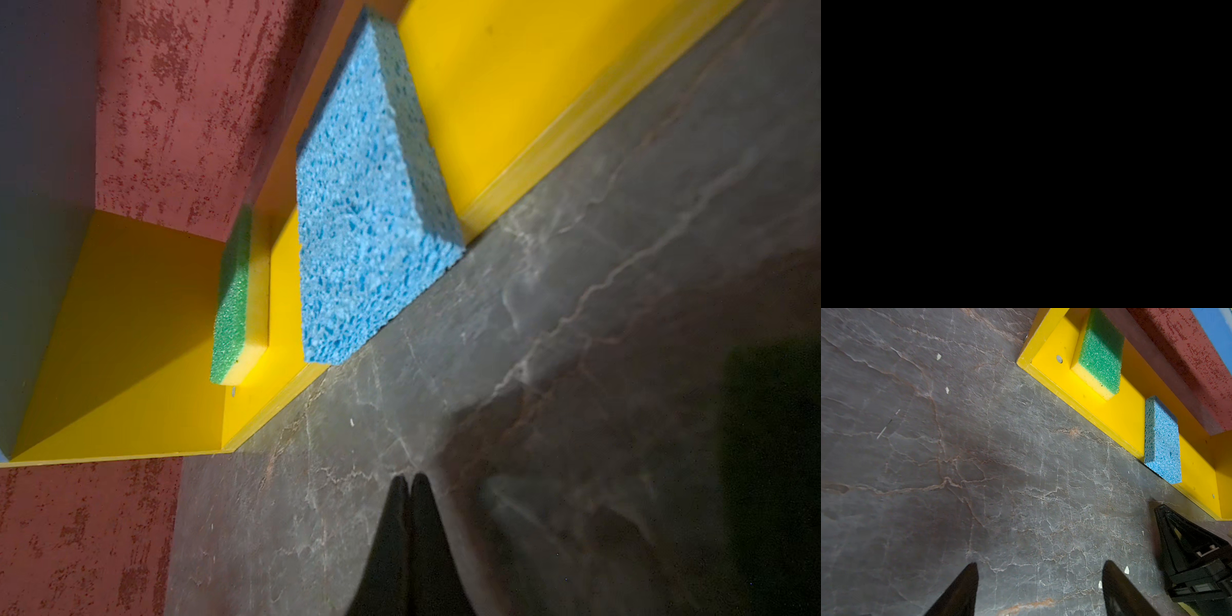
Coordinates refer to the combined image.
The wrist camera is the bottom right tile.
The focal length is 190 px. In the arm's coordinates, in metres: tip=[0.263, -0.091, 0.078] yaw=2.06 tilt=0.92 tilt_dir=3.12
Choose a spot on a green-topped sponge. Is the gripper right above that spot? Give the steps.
Green-topped sponge: at (1101, 353)
Where the gripper would land: (990, 557)
Offset right in the image ≈ 0.117 m
Offset up in the image ≈ 0.222 m
Image right, in the arm's axes = (cos(yaw), sin(yaw)) = (cos(2.06), sin(2.06)) = (-0.470, 0.883)
Image up, in the arm's axes = (-sin(yaw), cos(yaw)) = (-0.883, -0.470)
Move = offset right × image right + offset up × image up = 0.117 × (-0.470, 0.883) + 0.222 × (-0.883, -0.470) = (-0.251, -0.001) m
Goal = tip + move = (0.263, -0.091) + (-0.251, -0.001) = (0.012, -0.092) m
Distance to move = √((-0.251)² + (-0.001)²) = 0.251 m
Lined up (within 0.02 m)? 0.251 ≥ 0.02, so no
